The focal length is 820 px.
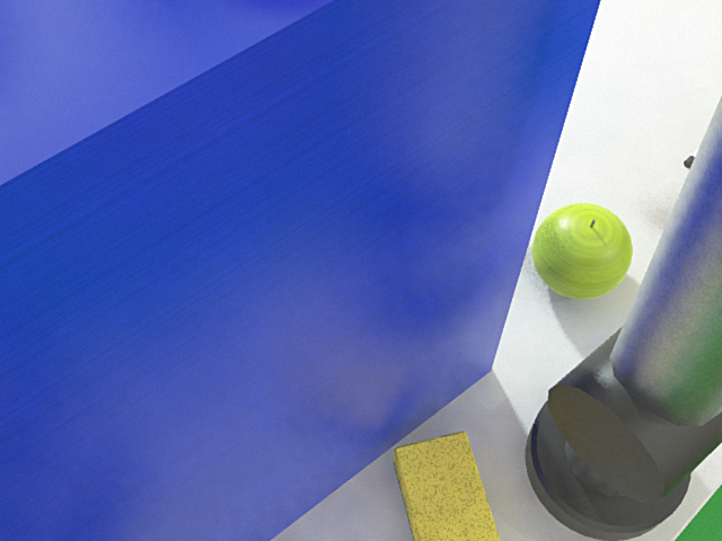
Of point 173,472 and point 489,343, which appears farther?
point 489,343

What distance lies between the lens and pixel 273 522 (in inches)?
22.93

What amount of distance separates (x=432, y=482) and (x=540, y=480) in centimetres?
7.9

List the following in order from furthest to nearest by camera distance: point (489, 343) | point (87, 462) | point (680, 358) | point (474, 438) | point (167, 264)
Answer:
point (474, 438)
point (489, 343)
point (680, 358)
point (87, 462)
point (167, 264)

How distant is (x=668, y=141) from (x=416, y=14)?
23.51 inches

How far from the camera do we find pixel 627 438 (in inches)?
18.16

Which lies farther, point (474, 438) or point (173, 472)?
point (474, 438)

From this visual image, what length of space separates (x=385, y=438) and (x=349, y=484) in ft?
0.165

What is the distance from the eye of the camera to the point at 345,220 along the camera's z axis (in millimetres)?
330

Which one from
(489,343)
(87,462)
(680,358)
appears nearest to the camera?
(87,462)

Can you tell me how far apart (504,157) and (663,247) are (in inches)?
3.29

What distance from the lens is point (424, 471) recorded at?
601 mm

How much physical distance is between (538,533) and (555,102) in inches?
14.28

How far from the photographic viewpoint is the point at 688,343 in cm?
38.7

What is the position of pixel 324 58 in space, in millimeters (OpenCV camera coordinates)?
(-11, -64, 248)

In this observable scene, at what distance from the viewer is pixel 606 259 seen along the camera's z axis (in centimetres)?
64.8

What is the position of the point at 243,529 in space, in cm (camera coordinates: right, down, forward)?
(-7.9, 17.3, 54.6)

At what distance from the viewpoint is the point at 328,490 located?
61.8 centimetres

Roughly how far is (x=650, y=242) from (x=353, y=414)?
358 millimetres

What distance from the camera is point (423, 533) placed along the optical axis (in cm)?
58.0

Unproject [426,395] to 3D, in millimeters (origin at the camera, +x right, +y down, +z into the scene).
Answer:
(48, 91, 601)

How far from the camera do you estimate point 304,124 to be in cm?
26.5
